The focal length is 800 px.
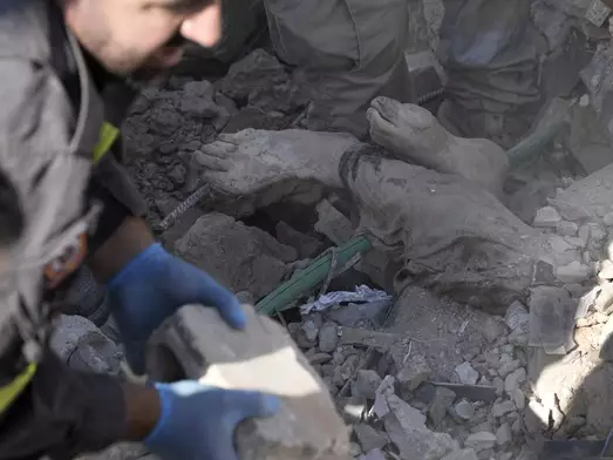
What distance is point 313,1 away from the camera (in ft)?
11.7

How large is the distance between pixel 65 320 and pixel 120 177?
3.61ft

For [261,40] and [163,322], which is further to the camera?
[261,40]

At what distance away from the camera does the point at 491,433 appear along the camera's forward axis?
8.15 ft

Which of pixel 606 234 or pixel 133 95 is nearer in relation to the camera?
pixel 133 95

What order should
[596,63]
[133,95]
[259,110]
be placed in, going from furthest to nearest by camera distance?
1. [259,110]
2. [596,63]
3. [133,95]

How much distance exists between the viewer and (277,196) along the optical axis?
140 inches

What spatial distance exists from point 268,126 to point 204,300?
2181 mm

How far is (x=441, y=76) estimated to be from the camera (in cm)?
423

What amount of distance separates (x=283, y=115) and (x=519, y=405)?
88.1 inches

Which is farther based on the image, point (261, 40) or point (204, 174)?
point (261, 40)

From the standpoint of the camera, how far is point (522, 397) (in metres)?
2.51

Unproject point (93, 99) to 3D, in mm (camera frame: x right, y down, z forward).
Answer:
(-430, -263, 1618)

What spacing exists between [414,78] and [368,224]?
1275 millimetres

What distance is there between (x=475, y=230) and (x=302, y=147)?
3.19ft

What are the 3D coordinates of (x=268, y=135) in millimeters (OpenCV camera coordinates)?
(-167, -421, 3580)

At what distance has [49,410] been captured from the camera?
173 cm

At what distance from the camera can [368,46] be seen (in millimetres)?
3603

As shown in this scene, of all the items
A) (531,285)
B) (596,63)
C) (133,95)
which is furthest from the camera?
(596,63)

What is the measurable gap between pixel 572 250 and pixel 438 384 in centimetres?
65

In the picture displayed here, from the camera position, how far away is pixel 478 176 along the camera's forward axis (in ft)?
10.6

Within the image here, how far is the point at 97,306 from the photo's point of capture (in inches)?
133

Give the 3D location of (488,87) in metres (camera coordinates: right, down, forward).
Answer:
(0.90, -0.70, 3.95)
